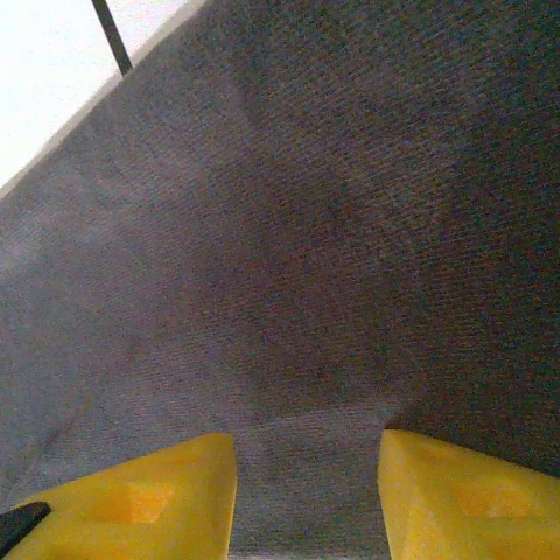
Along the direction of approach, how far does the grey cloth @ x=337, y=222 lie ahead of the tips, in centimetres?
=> 1.3
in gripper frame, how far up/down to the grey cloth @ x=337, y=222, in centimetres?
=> 4.5 up
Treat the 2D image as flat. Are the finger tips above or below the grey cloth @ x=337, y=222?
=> below
